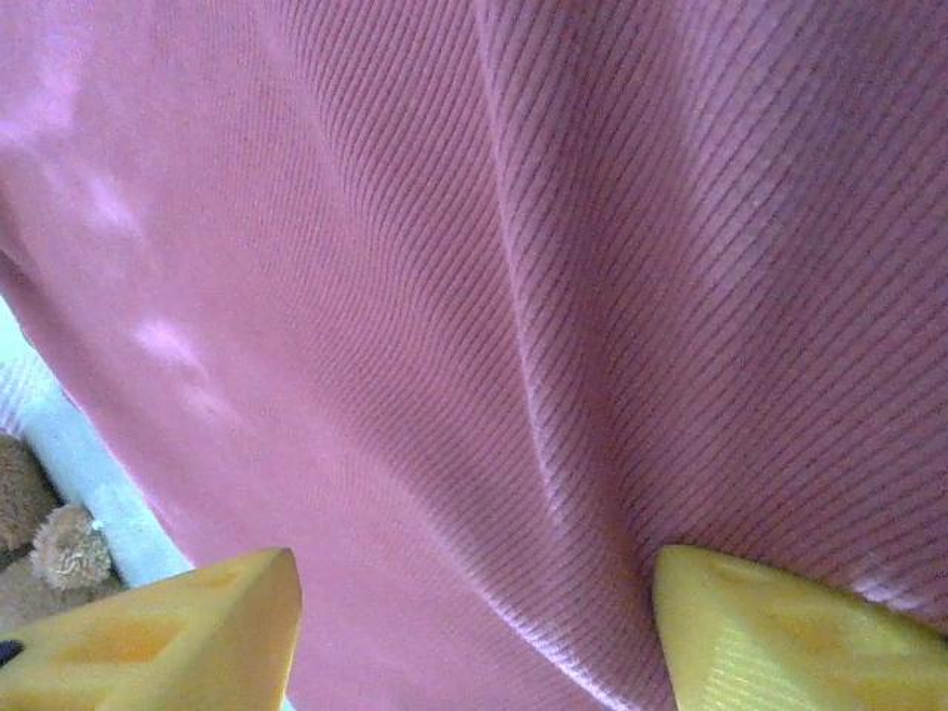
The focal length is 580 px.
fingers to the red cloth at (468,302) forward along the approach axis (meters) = 0.021
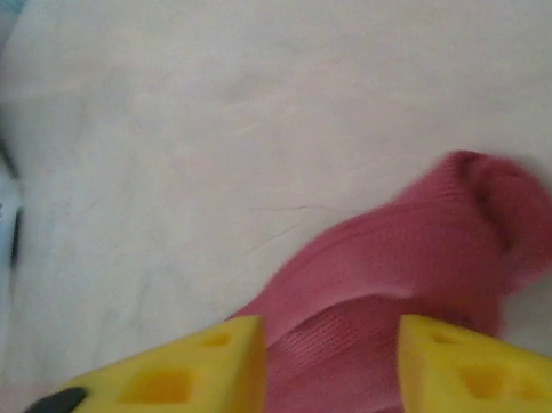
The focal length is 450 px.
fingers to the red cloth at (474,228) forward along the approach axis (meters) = 0.011
